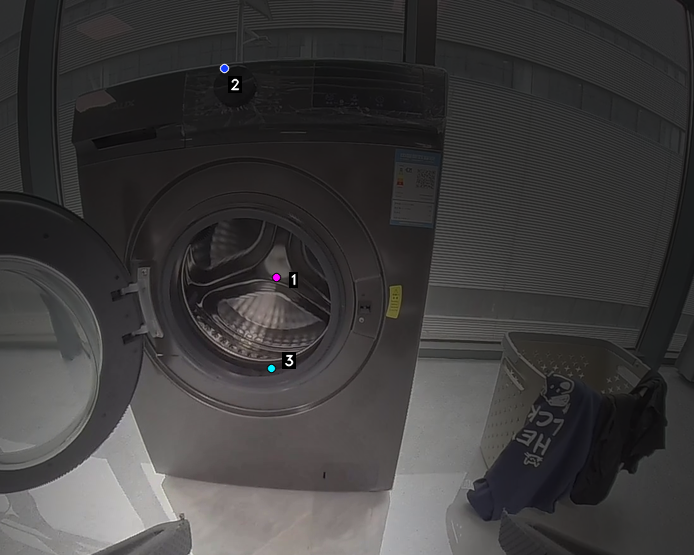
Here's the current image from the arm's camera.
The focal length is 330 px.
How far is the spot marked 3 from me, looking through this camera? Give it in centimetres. 62.0
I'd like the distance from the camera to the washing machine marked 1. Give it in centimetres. 58.1
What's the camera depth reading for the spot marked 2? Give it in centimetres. 43.9
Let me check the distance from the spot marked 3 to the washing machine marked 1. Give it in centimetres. 18.3
